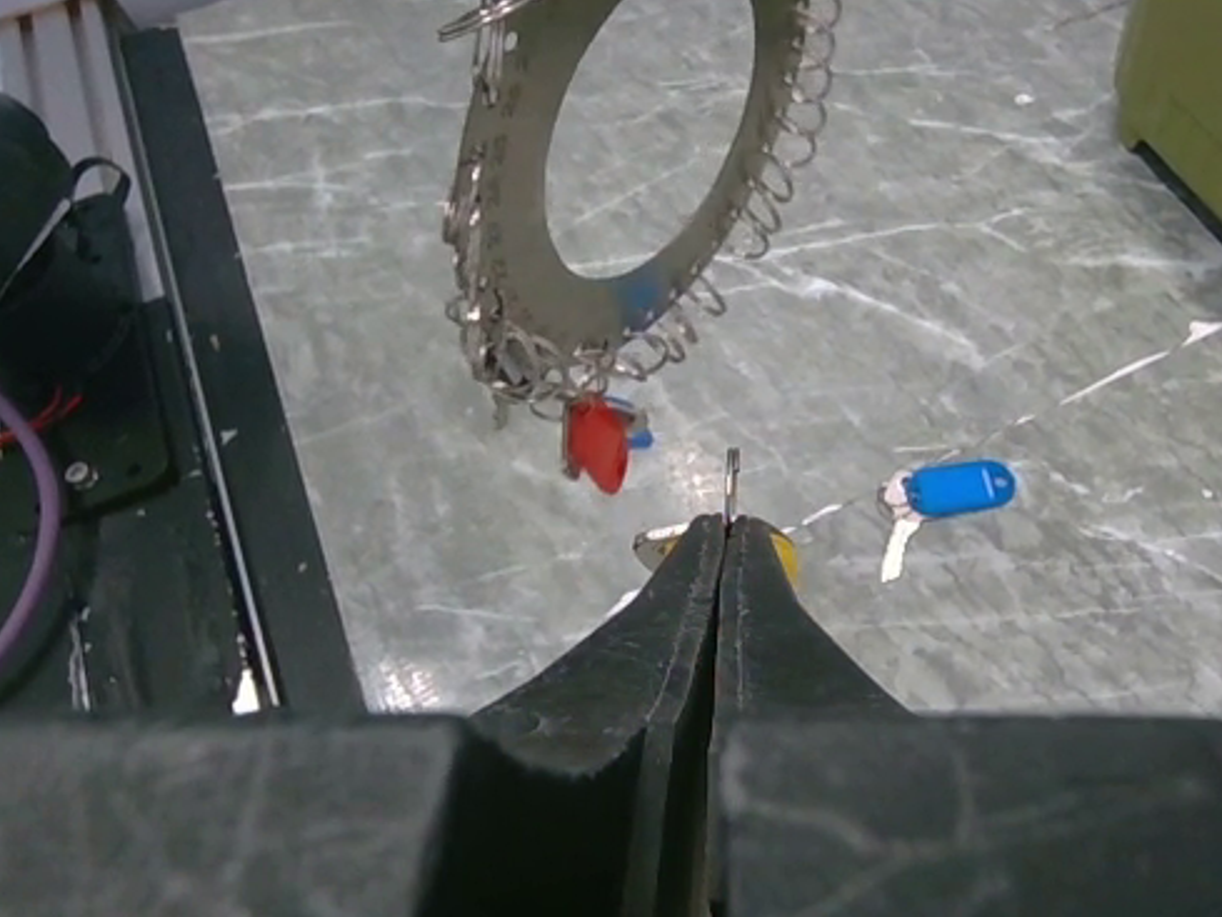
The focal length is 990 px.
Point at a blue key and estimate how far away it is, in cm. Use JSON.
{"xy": [945, 490], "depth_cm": 43.2}
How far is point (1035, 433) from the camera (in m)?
0.451
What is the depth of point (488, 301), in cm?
21.0
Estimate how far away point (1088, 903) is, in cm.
3.0
